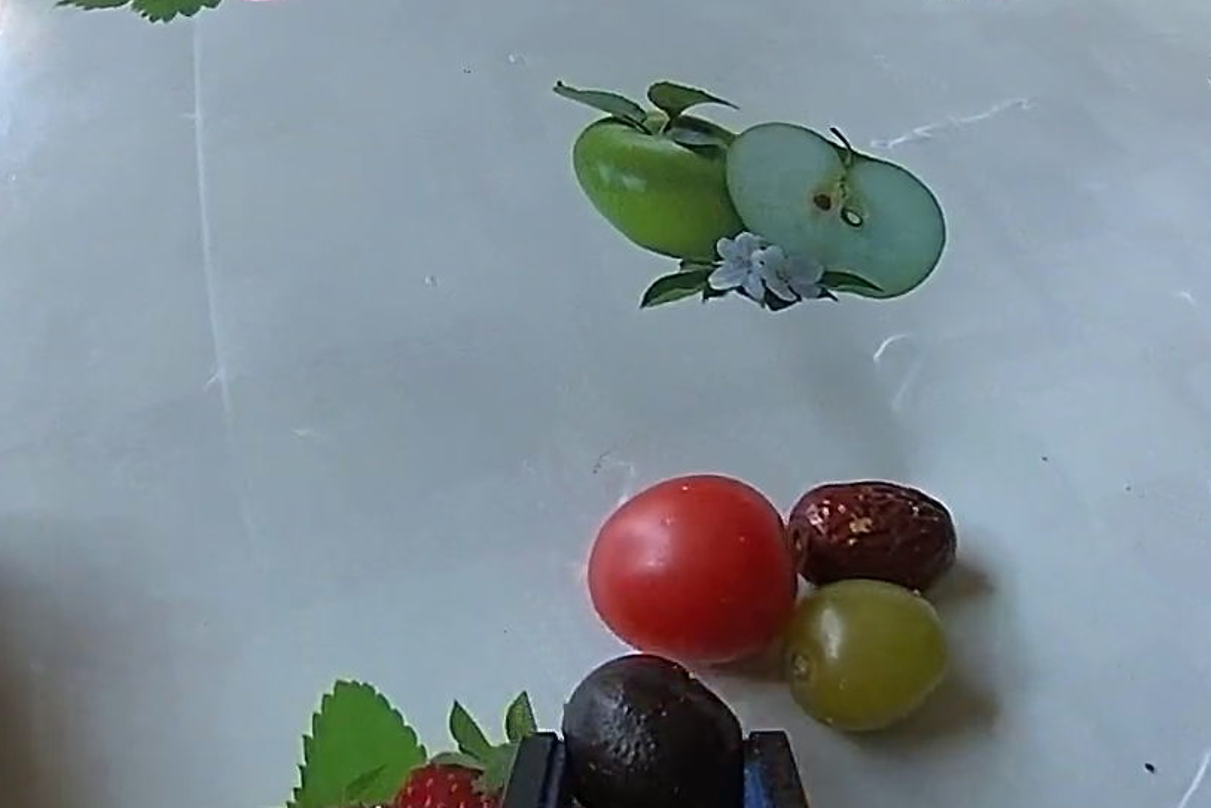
> Moving the apple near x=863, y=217 which way, left or right, would make it more off-centre in the picture?
Right.
> First claim: the apple is not nearer the camera than the green grape near x=863, y=648. Second claim: the green grape near x=863, y=648 is not nearer the camera than the apple. Which is accurate, the second claim or the first claim?
The first claim.
> In OpenGL-style texture coordinates with v = 0 at the bottom of the image, which has the smaller v, the small brown fruit near x=888, y=533 or the apple?
The small brown fruit.
> If this picture were rotated 90 degrees counterclockwise, which of the small brown fruit near x=888, y=533 or the apple would be further left?
The apple.
> Of the statements the apple is nearer or the green grape near x=863, y=648 is nearer, regarding closeness to the lens, which one holds?
The green grape is nearer.
